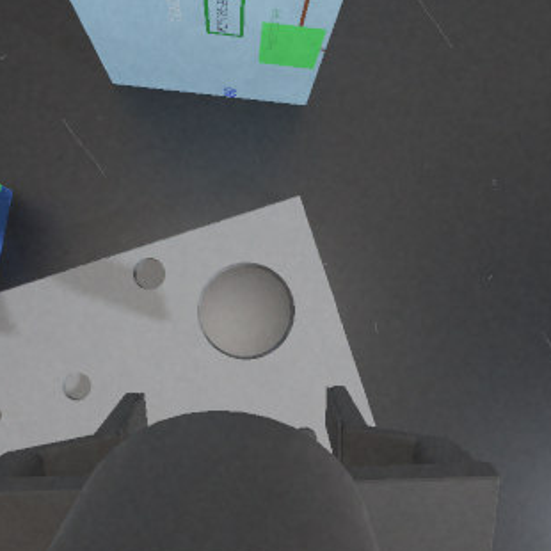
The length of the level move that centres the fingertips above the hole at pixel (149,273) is 6 centimetres.
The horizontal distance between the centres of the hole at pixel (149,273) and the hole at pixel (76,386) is 5 centimetres.
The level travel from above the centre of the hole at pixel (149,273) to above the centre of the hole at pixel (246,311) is 4 centimetres.
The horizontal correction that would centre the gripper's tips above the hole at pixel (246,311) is 3 centimetres.
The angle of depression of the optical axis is 83°.
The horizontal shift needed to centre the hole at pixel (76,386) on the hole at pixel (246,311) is 7 centimetres.
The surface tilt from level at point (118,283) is 0°.
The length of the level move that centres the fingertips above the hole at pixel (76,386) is 6 centimetres.
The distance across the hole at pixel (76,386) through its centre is 1 centimetre.
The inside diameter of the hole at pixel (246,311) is 4 centimetres.
